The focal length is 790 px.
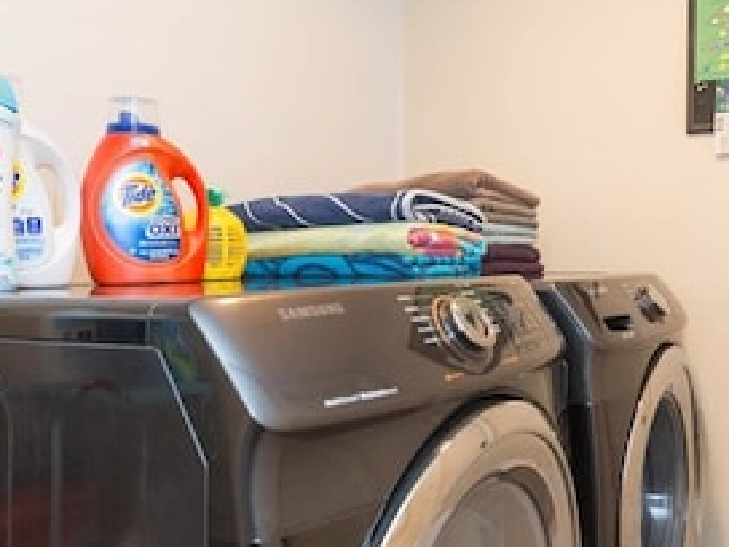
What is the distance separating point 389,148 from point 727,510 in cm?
132

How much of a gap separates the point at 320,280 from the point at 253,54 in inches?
30.1

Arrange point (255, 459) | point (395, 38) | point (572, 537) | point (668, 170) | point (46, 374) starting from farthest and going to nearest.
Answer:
1. point (395, 38)
2. point (668, 170)
3. point (572, 537)
4. point (46, 374)
5. point (255, 459)

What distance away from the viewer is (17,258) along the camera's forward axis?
3.75 feet

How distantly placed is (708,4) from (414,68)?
86 cm

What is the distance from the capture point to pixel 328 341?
2.44ft

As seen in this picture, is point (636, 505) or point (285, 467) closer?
point (285, 467)

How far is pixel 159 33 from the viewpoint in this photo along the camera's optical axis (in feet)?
5.51

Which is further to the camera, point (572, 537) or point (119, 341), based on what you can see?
point (572, 537)

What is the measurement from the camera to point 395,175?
232cm

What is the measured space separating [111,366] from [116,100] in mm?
730

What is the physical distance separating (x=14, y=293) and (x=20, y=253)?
0.59 ft

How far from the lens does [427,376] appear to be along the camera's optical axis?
0.81 metres

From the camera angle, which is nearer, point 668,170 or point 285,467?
point 285,467

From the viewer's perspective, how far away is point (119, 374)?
0.76 m

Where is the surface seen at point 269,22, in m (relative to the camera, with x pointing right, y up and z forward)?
(-0.20, 0.58, 1.91)

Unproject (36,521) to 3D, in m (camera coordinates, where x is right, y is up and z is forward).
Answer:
(-0.30, -0.23, 0.85)

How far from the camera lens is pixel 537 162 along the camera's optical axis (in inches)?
81.8

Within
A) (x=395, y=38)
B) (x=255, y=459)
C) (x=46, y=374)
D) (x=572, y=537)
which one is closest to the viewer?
(x=255, y=459)

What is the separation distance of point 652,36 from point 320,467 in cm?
158

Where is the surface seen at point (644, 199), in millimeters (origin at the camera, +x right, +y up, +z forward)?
(706, 187, 1901)

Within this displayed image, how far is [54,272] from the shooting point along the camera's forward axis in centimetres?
118

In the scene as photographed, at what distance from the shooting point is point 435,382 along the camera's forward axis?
82cm
